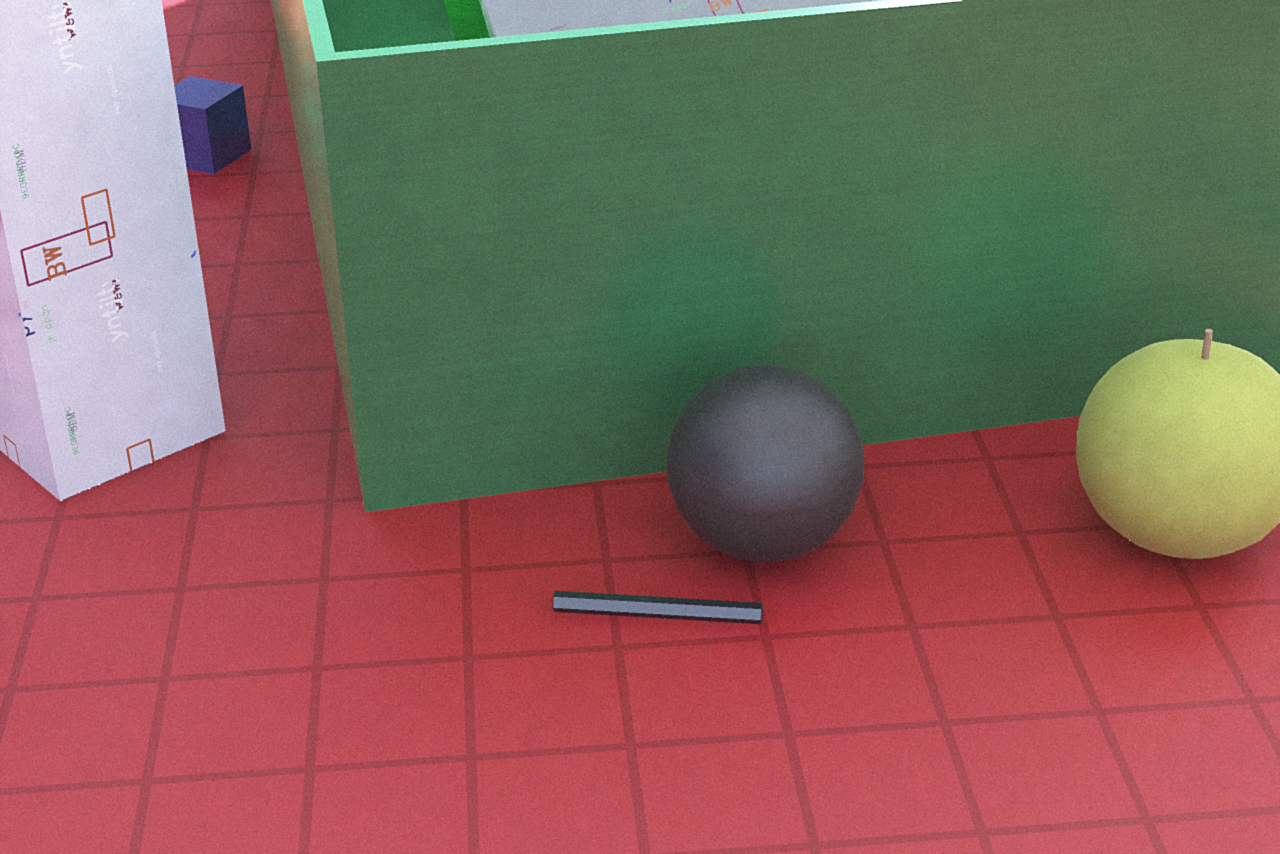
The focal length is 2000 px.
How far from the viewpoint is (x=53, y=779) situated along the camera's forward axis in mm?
596

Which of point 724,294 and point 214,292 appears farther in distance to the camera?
point 214,292

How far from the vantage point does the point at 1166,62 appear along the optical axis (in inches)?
27.13

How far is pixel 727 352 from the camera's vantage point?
71.1 cm

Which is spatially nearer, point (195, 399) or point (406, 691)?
point (406, 691)

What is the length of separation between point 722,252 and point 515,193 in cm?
7.7

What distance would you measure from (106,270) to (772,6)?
9.77 inches

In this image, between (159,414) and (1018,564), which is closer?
(1018,564)

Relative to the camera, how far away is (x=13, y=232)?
0.67 metres

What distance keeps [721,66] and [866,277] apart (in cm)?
10.0

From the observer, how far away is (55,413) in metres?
0.70

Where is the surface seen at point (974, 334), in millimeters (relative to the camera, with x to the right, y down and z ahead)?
(122, -34, 730)

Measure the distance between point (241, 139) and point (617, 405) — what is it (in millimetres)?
348

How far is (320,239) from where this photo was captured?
819 mm

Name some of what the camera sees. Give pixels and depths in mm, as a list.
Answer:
- ball [765,463]: 641 mm

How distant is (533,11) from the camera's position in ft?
2.30

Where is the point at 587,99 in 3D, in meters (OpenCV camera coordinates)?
(-0.017, -0.106, 0.650)

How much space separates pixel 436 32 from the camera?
1109 millimetres
